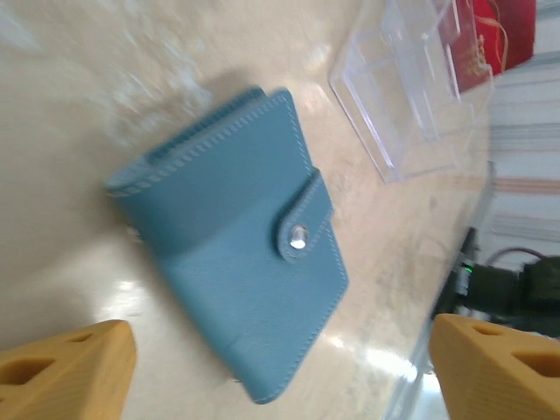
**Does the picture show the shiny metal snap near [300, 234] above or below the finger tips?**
above

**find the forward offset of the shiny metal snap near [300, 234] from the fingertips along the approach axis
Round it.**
5 cm

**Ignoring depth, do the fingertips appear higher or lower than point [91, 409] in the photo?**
higher

